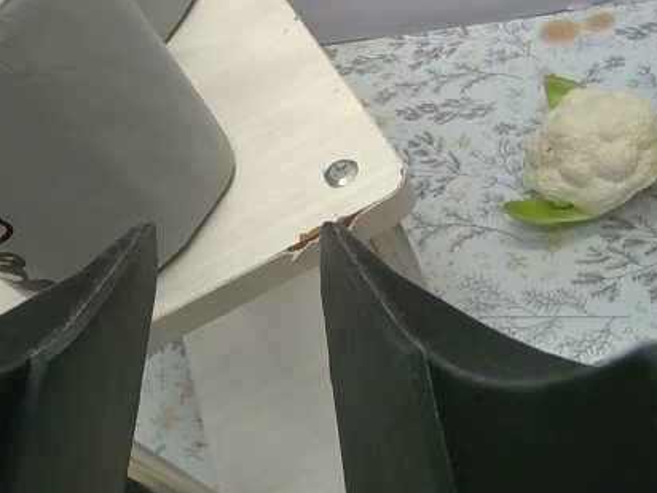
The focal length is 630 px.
<question>Suppose the photo is turned upside down. Does the metal leg at pixel (158, 485) end up nearer the top than the cauliflower at pixel (598, 149)?</question>
<answer>Yes</answer>
<question>Turn this photo 90° to the right: does the cauliflower at pixel (598, 149) end up above or below the metal leg at pixel (158, 485)?</question>
<answer>Below</answer>
<question>Tallying items from right to left across the image, does the metal leg at pixel (158, 485) get tallied before the cauliflower at pixel (598, 149)?</question>
<answer>No</answer>
<question>When painting this scene from back to front, would the cauliflower at pixel (598, 149) be painted after the metal leg at pixel (158, 485)?</question>
<answer>No</answer>
<question>Would the metal leg at pixel (158, 485) need a longer hook than the cauliflower at pixel (598, 149) to pull it in to the camera?</question>
<answer>No</answer>
